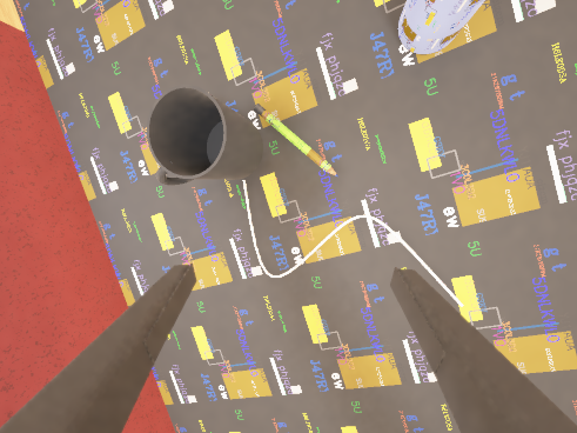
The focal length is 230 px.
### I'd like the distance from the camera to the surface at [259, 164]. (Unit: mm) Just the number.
332

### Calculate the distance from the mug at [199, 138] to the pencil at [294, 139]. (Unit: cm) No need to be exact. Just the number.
13

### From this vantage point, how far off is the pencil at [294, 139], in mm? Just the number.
308

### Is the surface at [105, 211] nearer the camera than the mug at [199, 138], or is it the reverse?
mug at [199, 138]

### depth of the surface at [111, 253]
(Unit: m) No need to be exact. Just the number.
0.41

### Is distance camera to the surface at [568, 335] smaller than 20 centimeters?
no

